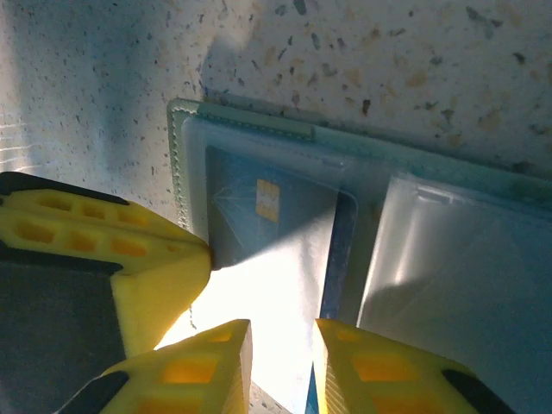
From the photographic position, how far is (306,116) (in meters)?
0.09

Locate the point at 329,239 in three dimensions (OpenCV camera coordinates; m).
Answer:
(0.014, 0.008, 0.090)

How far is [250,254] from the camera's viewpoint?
113 millimetres

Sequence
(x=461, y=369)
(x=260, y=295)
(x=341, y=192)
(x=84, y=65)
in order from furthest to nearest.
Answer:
(x=84, y=65) → (x=260, y=295) → (x=341, y=192) → (x=461, y=369)

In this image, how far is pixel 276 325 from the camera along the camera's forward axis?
0.12m

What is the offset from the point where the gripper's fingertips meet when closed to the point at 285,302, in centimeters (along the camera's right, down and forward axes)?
(0.1, -0.5, 1.6)

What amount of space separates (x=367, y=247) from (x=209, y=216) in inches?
2.44

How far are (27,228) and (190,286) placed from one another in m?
0.05

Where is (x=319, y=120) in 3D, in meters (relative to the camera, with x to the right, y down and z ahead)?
(0.011, -0.023, 0.086)

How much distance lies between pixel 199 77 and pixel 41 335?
0.09m

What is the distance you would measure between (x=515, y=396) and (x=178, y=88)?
0.13m

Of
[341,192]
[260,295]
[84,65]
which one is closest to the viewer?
[341,192]

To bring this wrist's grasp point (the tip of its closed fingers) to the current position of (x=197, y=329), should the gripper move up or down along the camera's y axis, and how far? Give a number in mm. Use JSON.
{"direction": "down", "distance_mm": 21}

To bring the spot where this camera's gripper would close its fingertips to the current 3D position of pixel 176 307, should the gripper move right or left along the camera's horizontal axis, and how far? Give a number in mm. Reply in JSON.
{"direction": "left", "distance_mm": 34}

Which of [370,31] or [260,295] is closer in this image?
[370,31]

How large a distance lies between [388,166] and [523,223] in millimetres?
27

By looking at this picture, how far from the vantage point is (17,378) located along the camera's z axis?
0.09 meters

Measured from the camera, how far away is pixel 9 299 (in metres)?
0.08

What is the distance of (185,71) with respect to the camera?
0.374 ft

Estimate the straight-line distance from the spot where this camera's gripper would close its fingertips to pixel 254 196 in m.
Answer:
0.04

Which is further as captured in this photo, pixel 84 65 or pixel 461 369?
pixel 84 65

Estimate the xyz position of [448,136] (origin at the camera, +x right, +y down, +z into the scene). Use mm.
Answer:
(35, -15, 68)

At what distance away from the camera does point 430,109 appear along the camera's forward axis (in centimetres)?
6.9

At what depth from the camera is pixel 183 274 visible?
0.350ft

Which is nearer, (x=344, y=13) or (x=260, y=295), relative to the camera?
(x=344, y=13)

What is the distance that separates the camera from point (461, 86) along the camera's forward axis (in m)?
0.06

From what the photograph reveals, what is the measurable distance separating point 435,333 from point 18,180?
13.1 cm
